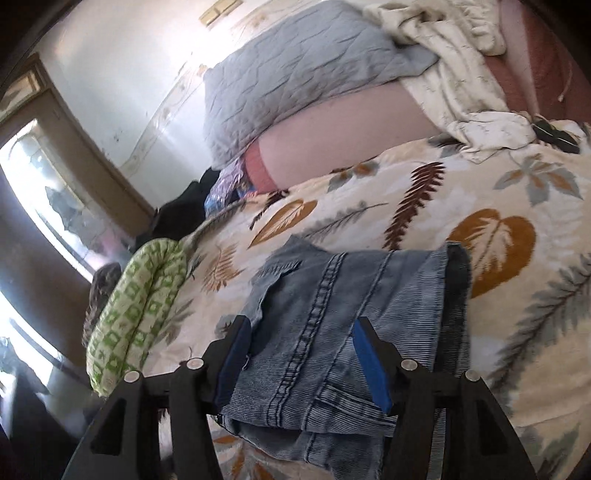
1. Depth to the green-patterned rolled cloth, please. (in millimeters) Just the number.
465
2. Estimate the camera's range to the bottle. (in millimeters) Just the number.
Not visible
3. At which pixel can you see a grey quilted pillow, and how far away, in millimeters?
296,74, 372 mm
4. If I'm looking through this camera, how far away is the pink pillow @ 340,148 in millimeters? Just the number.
466
